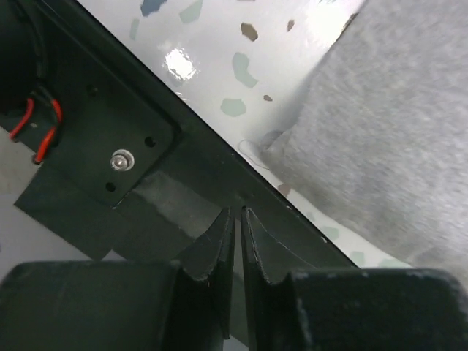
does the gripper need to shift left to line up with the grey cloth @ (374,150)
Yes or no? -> No
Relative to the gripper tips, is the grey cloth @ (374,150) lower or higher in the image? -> Higher
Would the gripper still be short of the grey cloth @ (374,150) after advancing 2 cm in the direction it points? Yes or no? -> Yes
